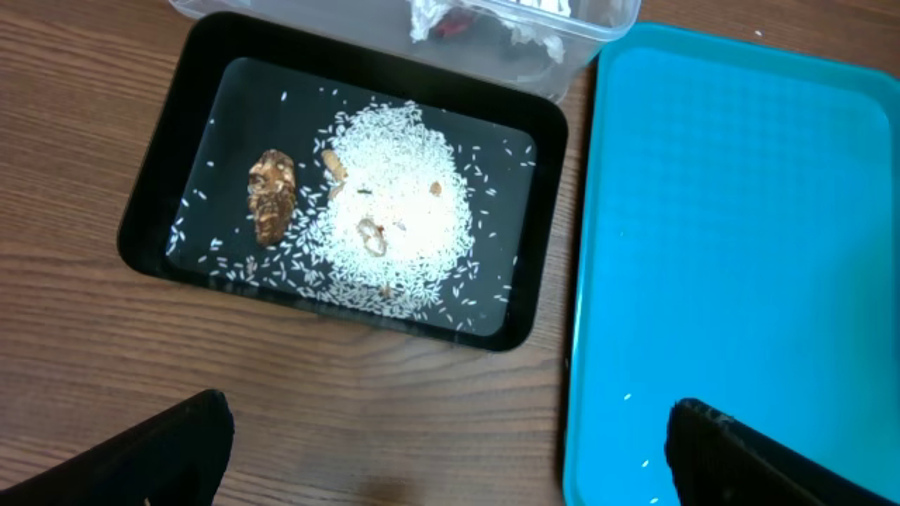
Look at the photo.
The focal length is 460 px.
Aiming the end effector at the black tray @ <251, 61> requires, in the camera image, a move up.
The lateral shift required before the jaws line up with the teal tray @ <736, 307> is 231 mm right.
For alignment with the black tray @ <251, 61>, the direction of travel is left.
Moving straight along its axis, the tool tip reaches the level of the teal tray @ <736, 307> after 242 mm.
